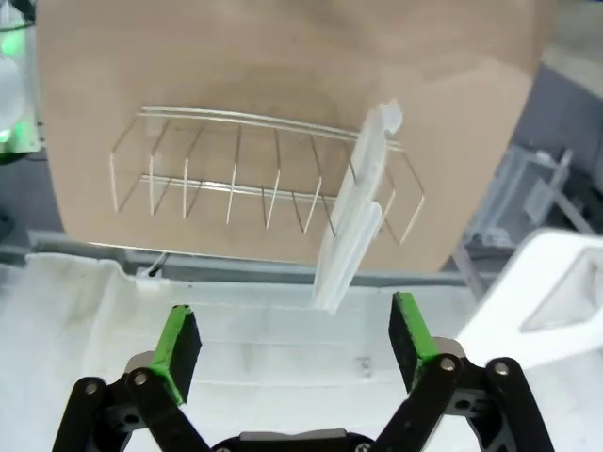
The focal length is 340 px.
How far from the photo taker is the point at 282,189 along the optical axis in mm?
415

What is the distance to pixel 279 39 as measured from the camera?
0.993 ft

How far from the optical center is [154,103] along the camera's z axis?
327 mm

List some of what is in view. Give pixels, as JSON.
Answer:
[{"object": "wire rack", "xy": [255, 180]}]

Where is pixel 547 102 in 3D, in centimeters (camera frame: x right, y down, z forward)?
(118.2, -62.3, 126.3)

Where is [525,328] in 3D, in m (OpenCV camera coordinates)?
(0.581, 0.252, 0.736)

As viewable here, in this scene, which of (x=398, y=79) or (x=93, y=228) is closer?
(x=398, y=79)

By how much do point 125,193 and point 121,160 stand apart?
0.156 feet

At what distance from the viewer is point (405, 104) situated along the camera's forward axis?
35.9 centimetres

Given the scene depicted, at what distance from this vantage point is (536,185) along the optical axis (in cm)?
148.3

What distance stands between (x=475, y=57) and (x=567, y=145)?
167.2 cm

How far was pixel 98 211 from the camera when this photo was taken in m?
0.41

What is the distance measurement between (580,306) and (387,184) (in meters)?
0.81

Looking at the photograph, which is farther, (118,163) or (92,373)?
(92,373)

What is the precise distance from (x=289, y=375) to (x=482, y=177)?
1200 millimetres

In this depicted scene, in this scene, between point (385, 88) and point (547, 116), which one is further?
point (547, 116)

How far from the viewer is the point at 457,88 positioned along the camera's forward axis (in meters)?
0.35

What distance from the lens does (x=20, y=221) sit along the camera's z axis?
1400 millimetres
